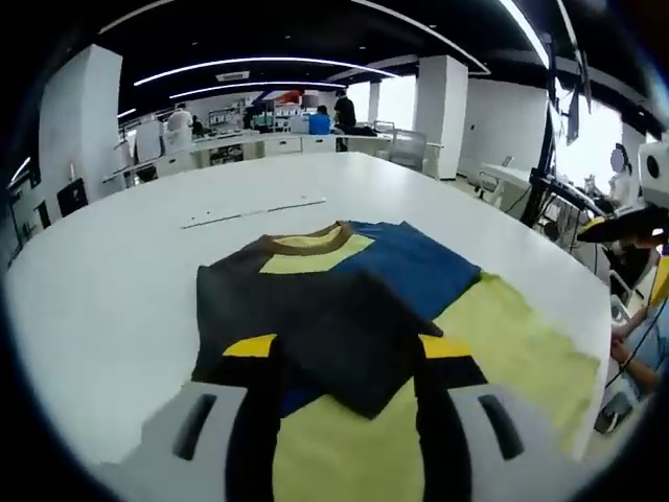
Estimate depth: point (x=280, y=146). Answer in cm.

213.0

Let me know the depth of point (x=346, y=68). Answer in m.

4.934

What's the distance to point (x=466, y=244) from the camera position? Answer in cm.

33.6

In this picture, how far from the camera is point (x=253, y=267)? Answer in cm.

24.7

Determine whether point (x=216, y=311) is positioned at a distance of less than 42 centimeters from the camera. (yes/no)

yes

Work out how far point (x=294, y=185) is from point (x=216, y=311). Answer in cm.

41.5

